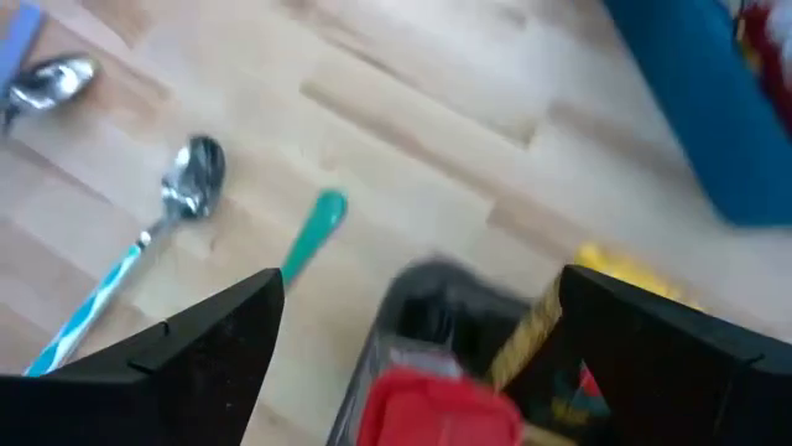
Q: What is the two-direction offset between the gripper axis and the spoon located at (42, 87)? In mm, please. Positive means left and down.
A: (+255, -45)
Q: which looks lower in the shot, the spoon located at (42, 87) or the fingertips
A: the fingertips
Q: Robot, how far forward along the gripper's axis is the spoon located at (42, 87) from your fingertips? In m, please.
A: 0.196
